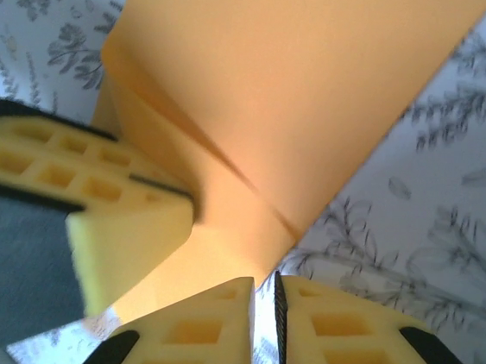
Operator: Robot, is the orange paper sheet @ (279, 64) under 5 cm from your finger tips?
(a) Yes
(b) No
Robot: b
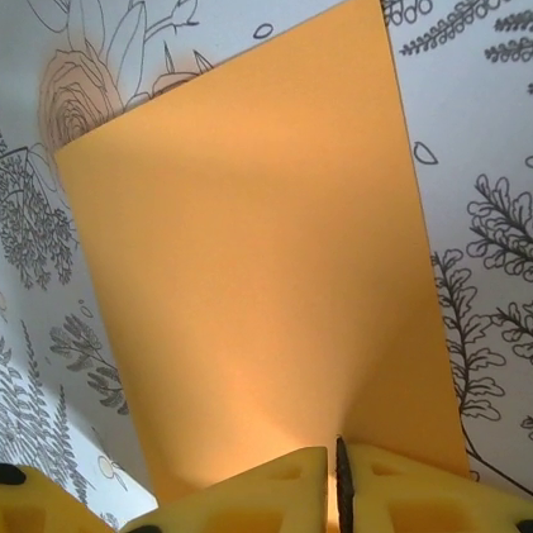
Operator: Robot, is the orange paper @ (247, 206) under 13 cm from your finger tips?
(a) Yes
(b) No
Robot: a
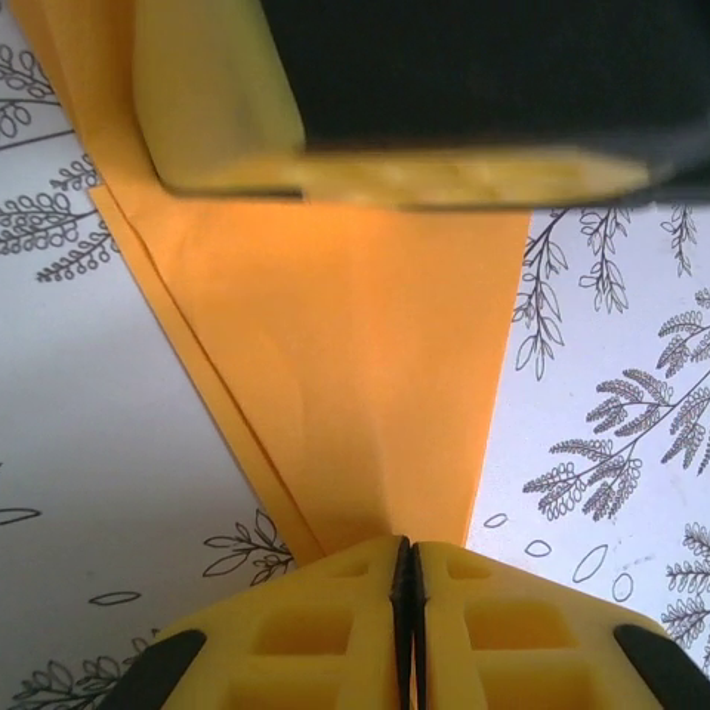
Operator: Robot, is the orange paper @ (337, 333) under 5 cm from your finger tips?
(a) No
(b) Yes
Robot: b
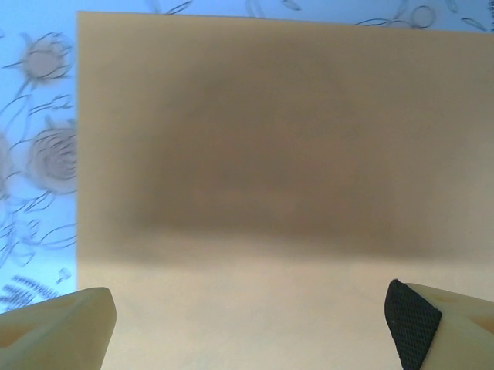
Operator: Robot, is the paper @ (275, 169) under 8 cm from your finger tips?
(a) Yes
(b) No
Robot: a
